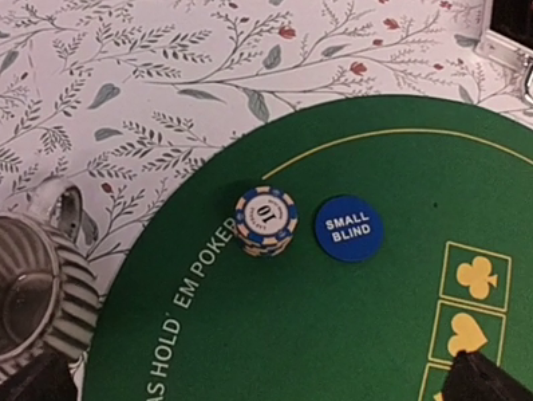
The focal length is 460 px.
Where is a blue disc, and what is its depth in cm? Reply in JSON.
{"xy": [350, 231], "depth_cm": 30.9}
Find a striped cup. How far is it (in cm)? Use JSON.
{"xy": [14, 284], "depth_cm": 26.8}
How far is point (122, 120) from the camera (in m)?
0.357
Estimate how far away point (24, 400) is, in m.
0.072
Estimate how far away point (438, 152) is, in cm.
34.9
